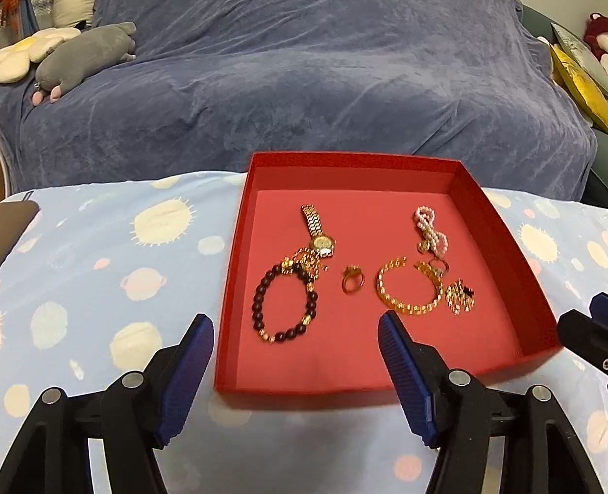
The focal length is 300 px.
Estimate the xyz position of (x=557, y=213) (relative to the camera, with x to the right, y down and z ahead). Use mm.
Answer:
(396, -50, 349)

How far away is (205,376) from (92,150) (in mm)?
831

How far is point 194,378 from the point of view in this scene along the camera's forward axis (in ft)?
0.301

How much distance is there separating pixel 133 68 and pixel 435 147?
0.964 metres

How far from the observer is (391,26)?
862 mm

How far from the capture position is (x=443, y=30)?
2.896ft

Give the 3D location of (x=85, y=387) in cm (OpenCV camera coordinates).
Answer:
(-16.5, 10.8, 16.8)

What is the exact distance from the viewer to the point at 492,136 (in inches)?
28.01

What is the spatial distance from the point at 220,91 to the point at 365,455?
76.4cm

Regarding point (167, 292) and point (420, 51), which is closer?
point (167, 292)

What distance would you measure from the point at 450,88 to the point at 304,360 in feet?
2.848

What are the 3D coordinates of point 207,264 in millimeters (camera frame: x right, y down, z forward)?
(-85, 16, 260)

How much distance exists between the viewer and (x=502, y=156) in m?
0.734

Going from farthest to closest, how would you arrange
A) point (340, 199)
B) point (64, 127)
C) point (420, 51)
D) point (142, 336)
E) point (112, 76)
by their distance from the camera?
point (420, 51), point (112, 76), point (64, 127), point (340, 199), point (142, 336)

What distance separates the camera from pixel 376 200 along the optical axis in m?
0.330

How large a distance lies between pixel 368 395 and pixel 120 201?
1.075 ft

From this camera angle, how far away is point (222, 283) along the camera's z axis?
24.7 cm

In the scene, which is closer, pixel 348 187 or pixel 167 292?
pixel 167 292

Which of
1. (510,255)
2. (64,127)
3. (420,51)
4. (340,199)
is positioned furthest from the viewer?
(420,51)

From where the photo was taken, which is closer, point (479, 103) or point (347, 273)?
point (347, 273)

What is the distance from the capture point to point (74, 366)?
0.582ft

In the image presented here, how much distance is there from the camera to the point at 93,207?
305mm

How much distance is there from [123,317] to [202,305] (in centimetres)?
7.1
